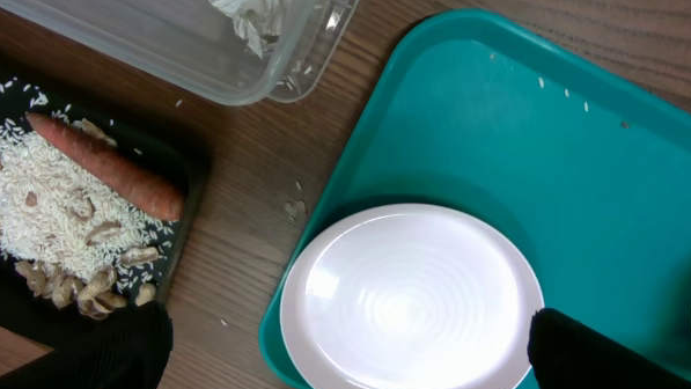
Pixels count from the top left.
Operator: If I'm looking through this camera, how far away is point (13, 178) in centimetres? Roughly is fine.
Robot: 28 cm.
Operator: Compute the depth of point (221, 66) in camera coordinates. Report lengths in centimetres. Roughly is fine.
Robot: 25 cm.
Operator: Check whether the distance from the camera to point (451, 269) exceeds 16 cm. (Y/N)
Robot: Y.
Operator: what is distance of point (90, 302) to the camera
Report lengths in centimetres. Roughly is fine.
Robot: 30 cm.
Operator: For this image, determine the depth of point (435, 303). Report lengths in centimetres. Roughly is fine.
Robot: 28 cm.
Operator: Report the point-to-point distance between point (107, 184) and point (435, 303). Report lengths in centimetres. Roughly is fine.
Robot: 25 cm.
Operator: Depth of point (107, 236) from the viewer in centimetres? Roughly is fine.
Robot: 29 cm.
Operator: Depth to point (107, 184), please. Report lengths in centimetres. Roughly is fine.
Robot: 26 cm.
